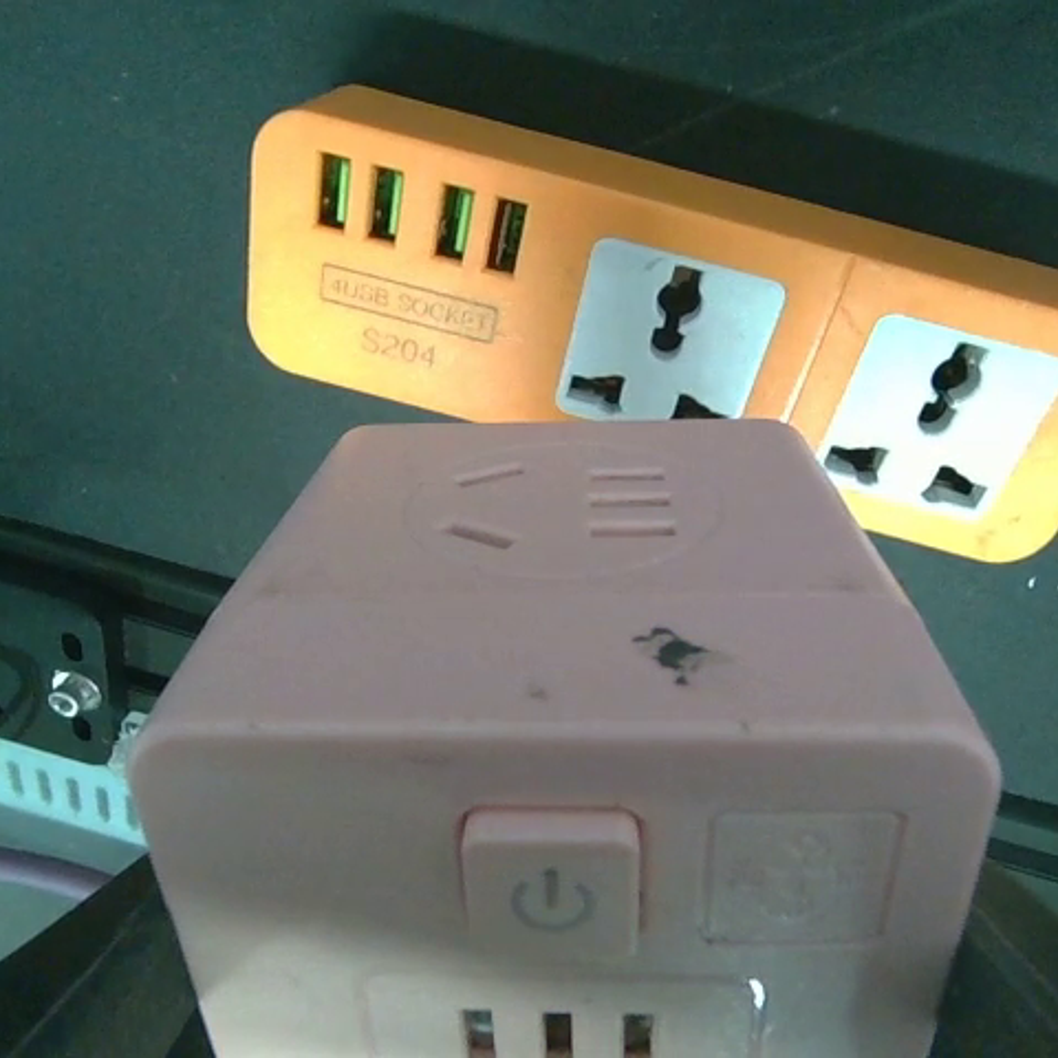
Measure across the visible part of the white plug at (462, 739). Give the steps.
Physical size ≈ 6.2 cm
Edge pixels: (139, 739), (984, 739)
Size in the image = 984 - 139 = 845 px
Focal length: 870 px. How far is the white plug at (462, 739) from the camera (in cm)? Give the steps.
Distance from the camera = focal length × physical size / size in the image = 870 × 6.2 / 845 = 6.4 cm
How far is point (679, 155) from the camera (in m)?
0.165
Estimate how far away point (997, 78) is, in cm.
15.0
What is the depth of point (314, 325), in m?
0.163
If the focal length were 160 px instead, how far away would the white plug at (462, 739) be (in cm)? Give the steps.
Distance from the camera = focal length × physical size / size in the image = 160 × 6.2 / 845 = 1.2 cm
